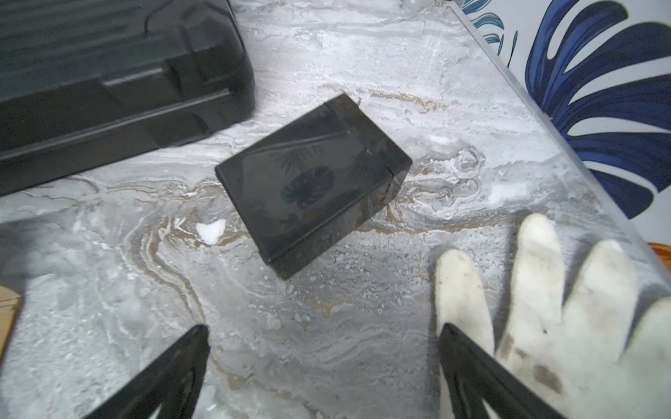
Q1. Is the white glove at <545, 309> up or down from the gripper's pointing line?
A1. down

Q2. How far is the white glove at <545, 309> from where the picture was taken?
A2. approx. 0.142 m

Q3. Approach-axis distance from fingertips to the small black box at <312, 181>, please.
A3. approx. 0.070 m

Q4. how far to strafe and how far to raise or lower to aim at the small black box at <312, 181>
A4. left: 0.009 m, up: 0.037 m

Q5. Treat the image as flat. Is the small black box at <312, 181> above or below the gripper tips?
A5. above

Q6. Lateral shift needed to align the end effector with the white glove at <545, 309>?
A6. right: 0.133 m

